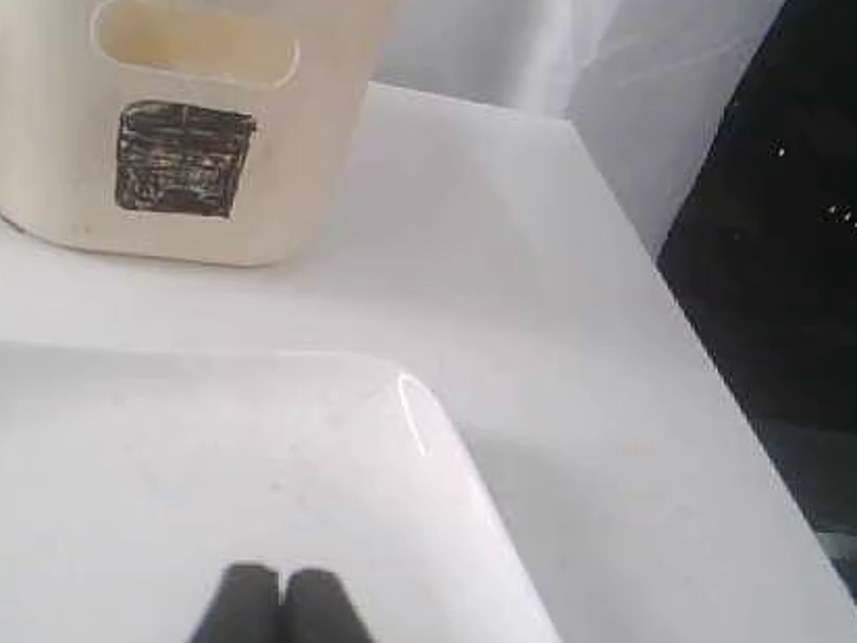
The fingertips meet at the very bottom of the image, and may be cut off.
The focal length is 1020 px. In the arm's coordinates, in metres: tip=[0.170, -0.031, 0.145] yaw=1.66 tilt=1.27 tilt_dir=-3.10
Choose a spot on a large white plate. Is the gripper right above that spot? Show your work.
Large white plate: at (36, 531)
Where the gripper would land: below the picture
Gap right in the picture ≈ -0.053 m
Gap up in the picture ≈ 0.158 m
Picture right, in the arm's axes = (cos(yaw), sin(yaw)) = (cos(1.66), sin(1.66)) = (-0.089, 0.996)
Picture up, in the arm's axes = (-sin(yaw), cos(yaw)) = (-0.996, -0.089)
Move = gap right × picture right + gap up × picture up = -0.053 × (-0.089, 0.996) + 0.158 × (-0.996, -0.089) = (-0.153, -0.067) m
New position = tip + move = (0.170, -0.031) + (-0.153, -0.067) = (0.017, -0.098) m
Distance to move = √((-0.153)² + (-0.067)²) = 0.167 m
Lined up (within 0.02 m)? 0.167 ≥ 0.02, so no
